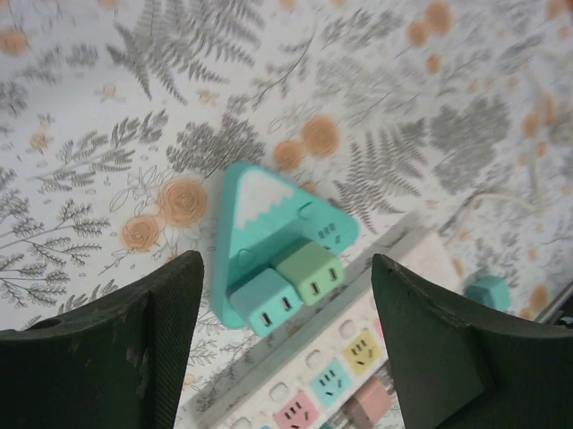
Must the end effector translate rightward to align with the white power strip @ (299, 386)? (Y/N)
Y

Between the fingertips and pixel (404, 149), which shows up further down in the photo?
the fingertips

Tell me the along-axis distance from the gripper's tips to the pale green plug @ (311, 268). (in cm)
5.7

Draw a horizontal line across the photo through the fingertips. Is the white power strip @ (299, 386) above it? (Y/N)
N

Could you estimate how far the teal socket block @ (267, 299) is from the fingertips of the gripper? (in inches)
4.1

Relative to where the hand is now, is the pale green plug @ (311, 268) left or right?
right

